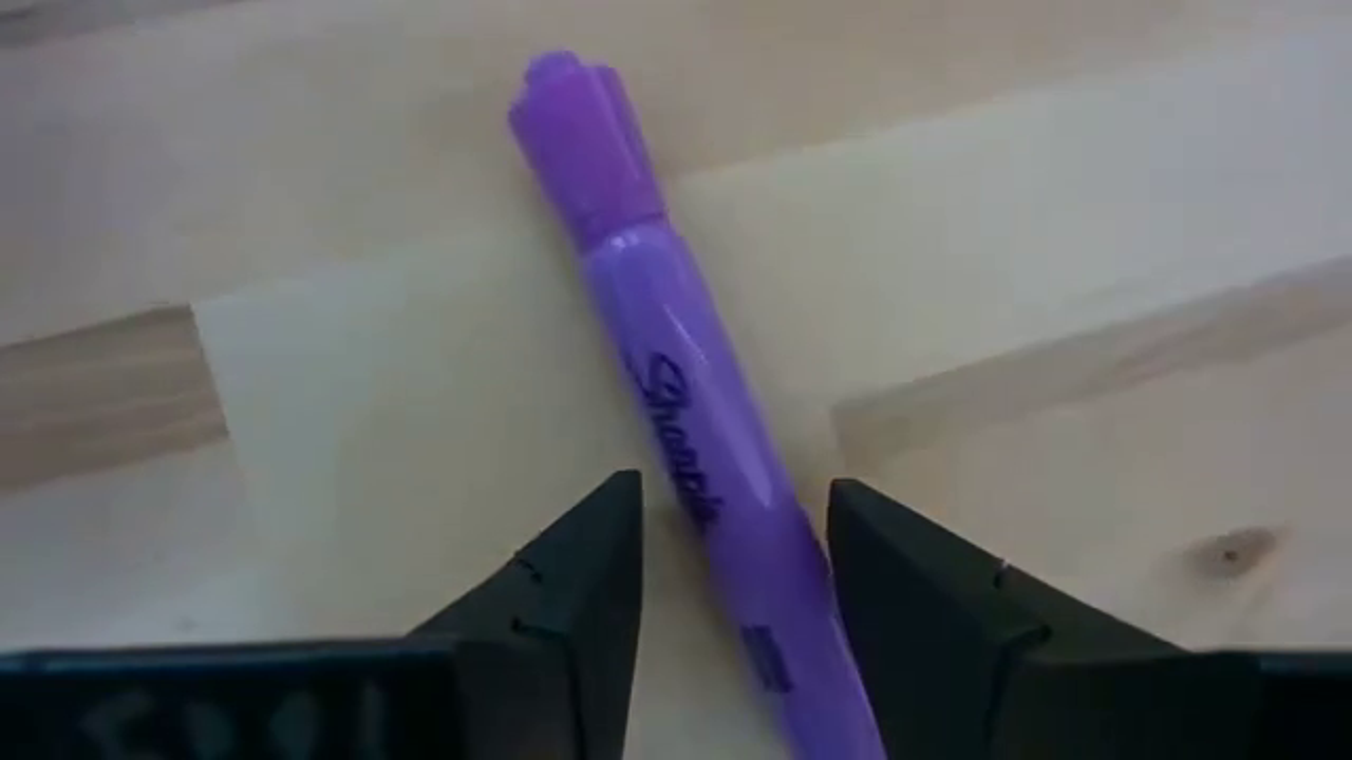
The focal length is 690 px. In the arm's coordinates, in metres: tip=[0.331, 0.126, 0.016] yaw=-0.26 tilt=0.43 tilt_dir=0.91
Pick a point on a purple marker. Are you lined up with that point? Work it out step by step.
Purple marker: at (672, 452)
Where the gripper would land: (745, 505)
Offset right in the image: about -0.013 m
Offset up in the image: about 0.009 m
Image right, in the arm's axes = (cos(yaw), sin(yaw)) = (cos(-0.26), sin(-0.26)) = (0.966, -0.257)
Image up, in the arm's axes = (-sin(yaw), cos(yaw)) = (0.257, 0.966)
Move = offset right * image right + offset up * image up = -0.013 * (0.966, -0.257) + 0.009 * (0.257, 0.966) = (-0.010, 0.012) m
Target = tip + move = (0.331, 0.126) + (-0.010, 0.012) = (0.321, 0.138) m
Length of the move = sqrt((-0.010)^2 + 0.012^2) = 0.016 m
Lined up (within 0.02 m)? 0.016 < 0.02, so yes
